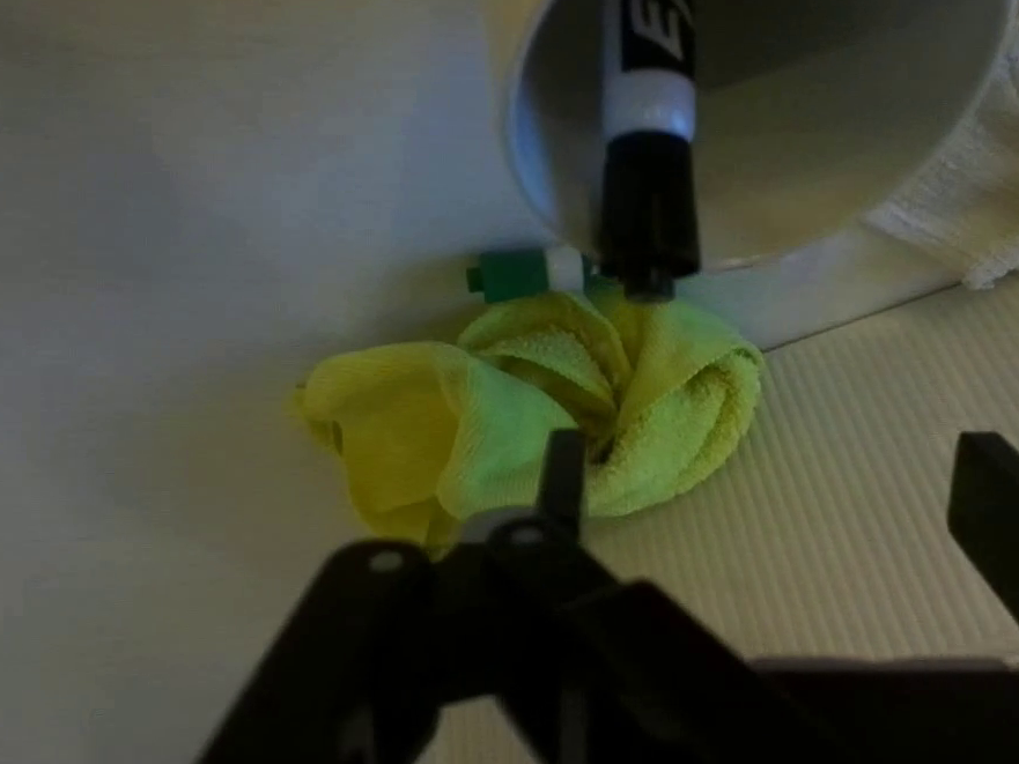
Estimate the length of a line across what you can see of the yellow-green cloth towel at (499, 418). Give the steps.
True size ~ 17.5 cm
Endpoints: (330, 446), (759, 375)
Size in pixels = sqrt((759 - 330)**2 + (446 - 375)**2) = 435 px
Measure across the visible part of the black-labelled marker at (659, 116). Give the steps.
True size ~ 1.6 cm
Endpoints: (604, 116), (695, 116)
Size in pixels = 695 - 604 = 91 px
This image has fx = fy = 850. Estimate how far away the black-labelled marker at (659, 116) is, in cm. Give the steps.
Depth = focal length * true size / size in pixels = 850 * 1.6 / 91 = 14.9 cm
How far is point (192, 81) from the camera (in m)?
0.226
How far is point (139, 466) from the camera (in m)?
0.370
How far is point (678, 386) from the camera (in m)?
0.306
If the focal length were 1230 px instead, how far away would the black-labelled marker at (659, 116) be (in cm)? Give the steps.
Depth = focal length * true size / size in pixels = 1230 * 1.6 / 91 = 21.6 cm
